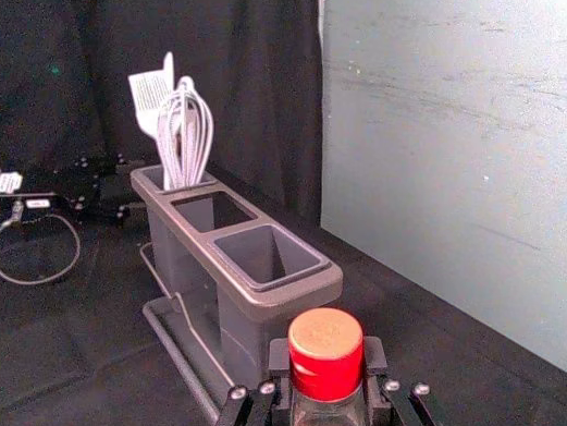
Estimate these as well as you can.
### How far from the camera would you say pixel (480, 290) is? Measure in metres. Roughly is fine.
I'd estimate 0.78 metres.

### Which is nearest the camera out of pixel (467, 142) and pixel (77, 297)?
Going with pixel (77, 297).

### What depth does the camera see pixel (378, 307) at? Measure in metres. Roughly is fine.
The camera is 0.46 metres from pixel (378, 307).

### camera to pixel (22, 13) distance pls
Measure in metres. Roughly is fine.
Approximately 0.73 metres.

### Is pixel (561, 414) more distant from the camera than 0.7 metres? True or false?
False.

